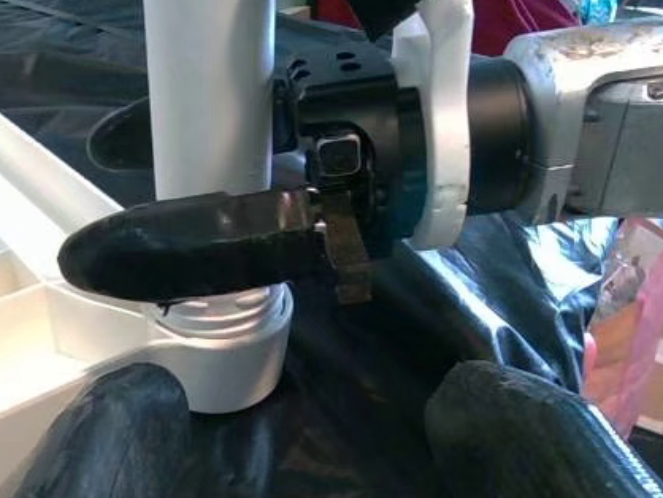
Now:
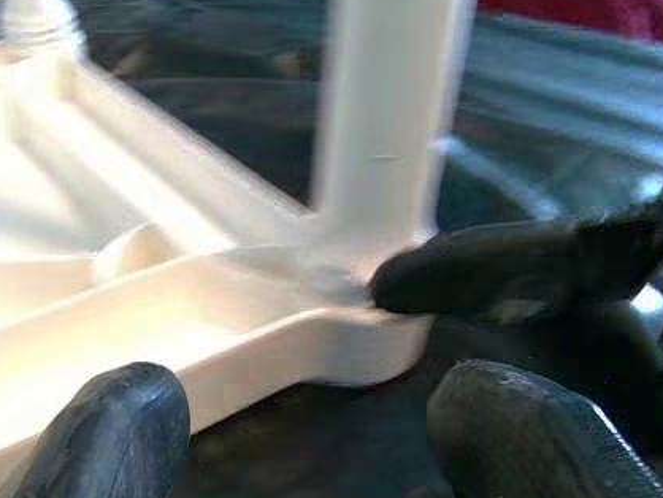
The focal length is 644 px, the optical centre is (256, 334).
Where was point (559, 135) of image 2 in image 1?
hidden
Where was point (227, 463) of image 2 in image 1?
hidden
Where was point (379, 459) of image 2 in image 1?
[247, 488]
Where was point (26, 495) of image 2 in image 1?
on the gripper
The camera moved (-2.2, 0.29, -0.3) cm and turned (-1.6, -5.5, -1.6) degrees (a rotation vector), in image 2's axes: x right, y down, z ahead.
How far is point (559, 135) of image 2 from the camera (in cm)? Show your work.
Match in image 1: hidden, so can't triangulate
Depth ≈ 34.7 cm
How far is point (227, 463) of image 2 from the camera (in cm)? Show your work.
Match in image 1: hidden, so can't triangulate
Depth ≈ 18.6 cm
